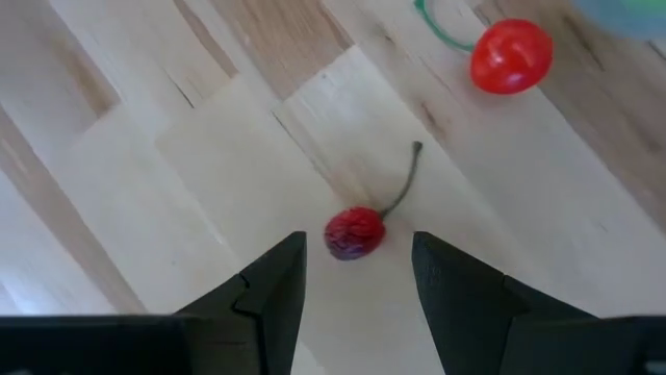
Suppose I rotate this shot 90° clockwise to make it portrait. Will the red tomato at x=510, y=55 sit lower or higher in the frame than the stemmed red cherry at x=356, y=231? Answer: lower
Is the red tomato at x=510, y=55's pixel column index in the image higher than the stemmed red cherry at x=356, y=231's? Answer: yes
